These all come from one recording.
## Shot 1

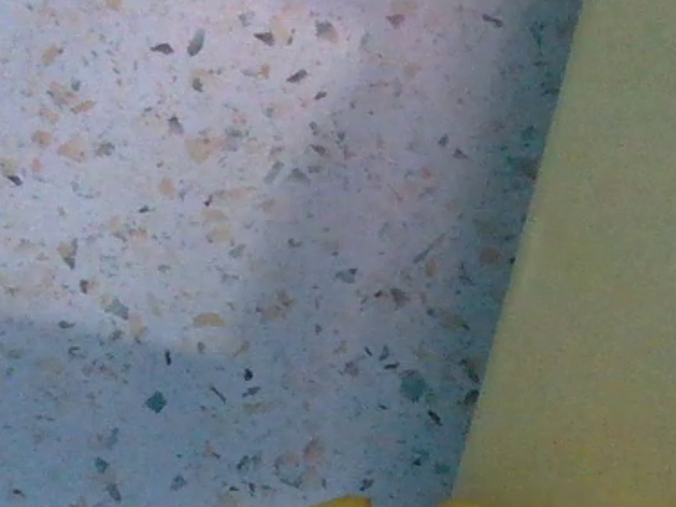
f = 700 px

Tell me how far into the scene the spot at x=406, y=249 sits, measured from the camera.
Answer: 0.105 metres.
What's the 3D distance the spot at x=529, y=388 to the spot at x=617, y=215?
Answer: 0.026 metres.
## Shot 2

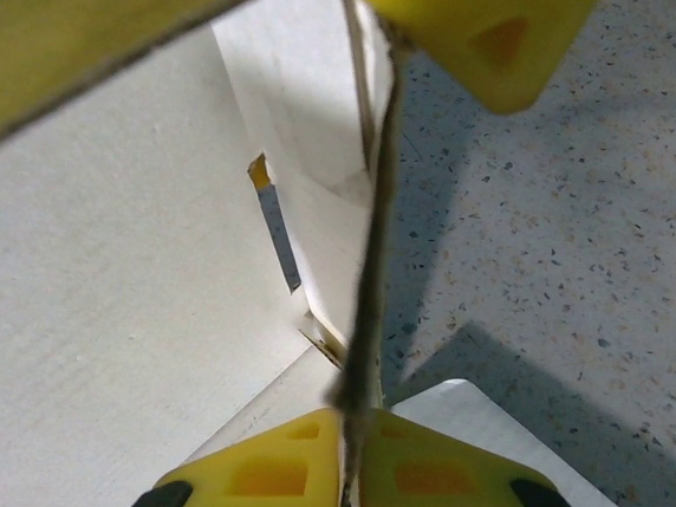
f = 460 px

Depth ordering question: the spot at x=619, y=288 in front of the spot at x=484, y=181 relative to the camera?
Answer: Yes.
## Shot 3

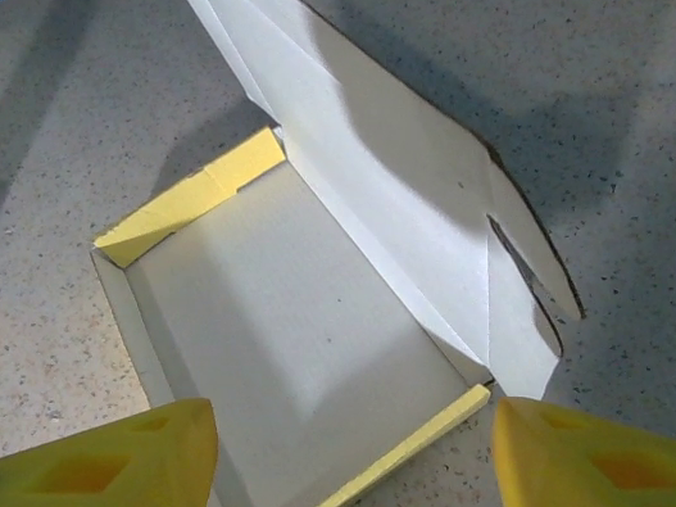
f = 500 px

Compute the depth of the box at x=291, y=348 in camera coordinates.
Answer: 0.271 metres.
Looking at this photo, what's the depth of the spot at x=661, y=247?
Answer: 0.252 metres.
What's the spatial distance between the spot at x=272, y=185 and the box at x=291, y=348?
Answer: 0.112 metres.
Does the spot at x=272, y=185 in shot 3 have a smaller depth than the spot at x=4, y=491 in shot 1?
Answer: No.
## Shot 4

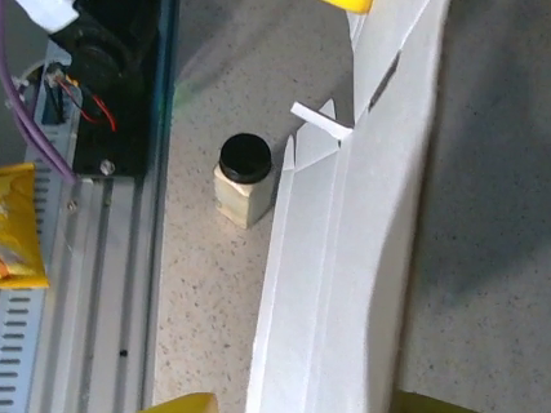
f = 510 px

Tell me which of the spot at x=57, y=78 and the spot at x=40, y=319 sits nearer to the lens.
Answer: The spot at x=40, y=319.
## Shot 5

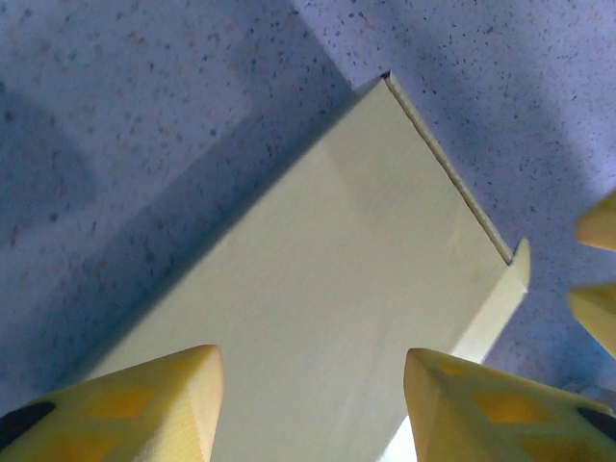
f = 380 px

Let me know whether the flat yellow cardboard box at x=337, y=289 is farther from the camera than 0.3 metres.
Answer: No.
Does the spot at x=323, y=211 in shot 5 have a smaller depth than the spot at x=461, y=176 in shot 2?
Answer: Yes.
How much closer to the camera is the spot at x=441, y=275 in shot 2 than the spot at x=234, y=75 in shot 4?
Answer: 0.411 metres.
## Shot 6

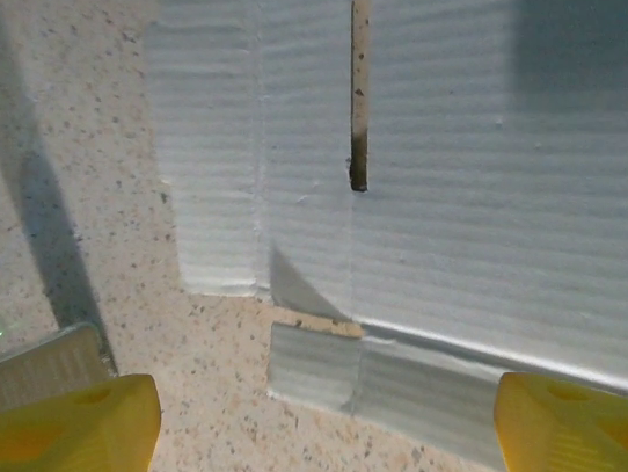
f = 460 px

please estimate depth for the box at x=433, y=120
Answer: 0.114 metres.
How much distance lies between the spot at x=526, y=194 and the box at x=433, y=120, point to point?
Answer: 0.029 metres.
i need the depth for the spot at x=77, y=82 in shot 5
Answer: 0.149 metres.
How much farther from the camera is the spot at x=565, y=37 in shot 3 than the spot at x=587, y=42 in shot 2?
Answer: 0.106 metres.
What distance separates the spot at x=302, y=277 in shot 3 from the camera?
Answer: 0.289 metres.
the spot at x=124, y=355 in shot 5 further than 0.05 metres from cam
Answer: Yes.
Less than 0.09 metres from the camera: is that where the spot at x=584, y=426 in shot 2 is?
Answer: No.
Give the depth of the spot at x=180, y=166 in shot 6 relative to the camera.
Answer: 0.168 metres.
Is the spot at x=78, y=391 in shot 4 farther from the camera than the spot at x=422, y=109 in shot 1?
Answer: Yes.
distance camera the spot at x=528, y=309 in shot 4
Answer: 0.493 metres.
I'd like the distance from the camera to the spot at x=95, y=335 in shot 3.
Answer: 0.305 metres.
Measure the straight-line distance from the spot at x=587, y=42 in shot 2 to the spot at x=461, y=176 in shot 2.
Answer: 0.109 metres.
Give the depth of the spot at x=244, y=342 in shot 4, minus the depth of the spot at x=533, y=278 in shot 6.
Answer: 0.349 metres.
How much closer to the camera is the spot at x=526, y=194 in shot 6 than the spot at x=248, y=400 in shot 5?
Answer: 0.044 metres.
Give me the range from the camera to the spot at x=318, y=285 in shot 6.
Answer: 0.146 metres.
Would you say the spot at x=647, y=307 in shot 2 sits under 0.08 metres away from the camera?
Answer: No.
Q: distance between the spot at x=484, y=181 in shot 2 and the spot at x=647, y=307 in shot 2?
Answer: 0.074 metres.
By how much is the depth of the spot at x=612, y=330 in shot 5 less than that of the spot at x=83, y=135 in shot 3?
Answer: 0.264 metres.
